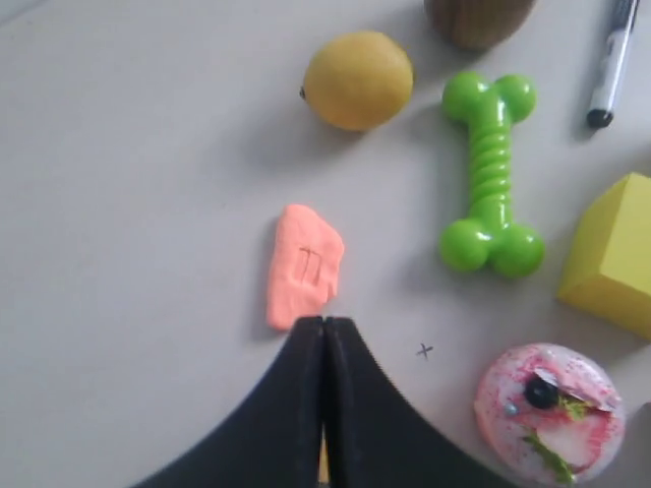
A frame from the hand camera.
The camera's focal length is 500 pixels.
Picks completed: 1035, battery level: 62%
**Checking: how far is the point at (304,265) from my camera right now? A rough figure will do.**
12 inches

**Estimate how far from the lens the point at (548,415) is. A rough figure will do.**
10 inches

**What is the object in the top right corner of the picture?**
It looks like a marker pen with a black tip and a light-coloured body.

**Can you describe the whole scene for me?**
A dark gripper reaches in from the bottom of the view over a pale surface with assorted small items scattered on it. Among them are a green bone-shaped toy, a yellow block, a rounded yellow object that looks like a lemon, a flat salmon-pink piece and a round pink item with a colourful pattern. The left side of the surface is mostly empty.

**Distance of the point at (304,265) relative to the point at (574,147)? A rough figure will do.**
8 inches

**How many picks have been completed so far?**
1035 picks

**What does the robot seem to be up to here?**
It seems to be reaching down toward small objects on a pale surface, perhaps to pick one up.

